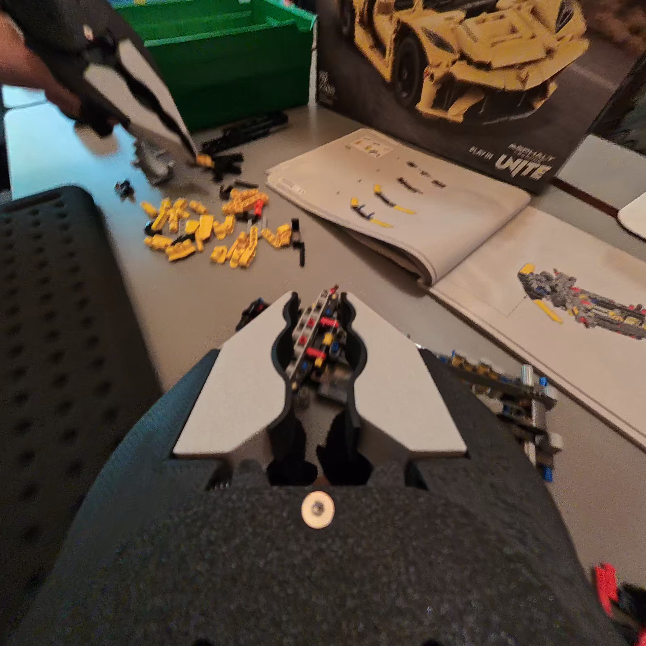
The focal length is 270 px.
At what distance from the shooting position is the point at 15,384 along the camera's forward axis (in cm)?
18.4

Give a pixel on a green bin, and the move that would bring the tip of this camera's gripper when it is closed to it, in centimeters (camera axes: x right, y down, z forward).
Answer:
(227, 52), offset (-12.6, -34.2, 20.6)

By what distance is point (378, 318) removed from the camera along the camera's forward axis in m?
0.111

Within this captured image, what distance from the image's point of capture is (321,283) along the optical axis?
0.261m

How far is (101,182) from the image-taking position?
345 millimetres

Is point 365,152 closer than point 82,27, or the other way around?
point 82,27

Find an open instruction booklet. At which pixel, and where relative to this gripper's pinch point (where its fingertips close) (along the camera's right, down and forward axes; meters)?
(402,195), offset (0.095, -0.136, 0.171)

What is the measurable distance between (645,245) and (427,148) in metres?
0.276

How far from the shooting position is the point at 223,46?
1.155 ft

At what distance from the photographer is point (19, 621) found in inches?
4.94

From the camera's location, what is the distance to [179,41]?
1.071 feet

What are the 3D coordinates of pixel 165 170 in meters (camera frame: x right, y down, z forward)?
(-0.199, -0.192, 0.342)

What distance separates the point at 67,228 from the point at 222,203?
0.501ft

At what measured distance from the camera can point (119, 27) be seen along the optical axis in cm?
24.9

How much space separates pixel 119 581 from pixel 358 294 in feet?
0.759

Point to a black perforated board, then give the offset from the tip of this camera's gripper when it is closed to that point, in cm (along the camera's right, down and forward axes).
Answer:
(52, 314), offset (-21.2, 0.9, 6.1)

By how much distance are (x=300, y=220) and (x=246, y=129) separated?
0.207 metres

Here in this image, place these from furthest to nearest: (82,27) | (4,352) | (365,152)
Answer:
(365,152) > (82,27) > (4,352)

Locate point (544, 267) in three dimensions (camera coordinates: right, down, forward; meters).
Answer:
(0.218, -0.054, 0.267)

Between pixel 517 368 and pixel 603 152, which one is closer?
pixel 517 368
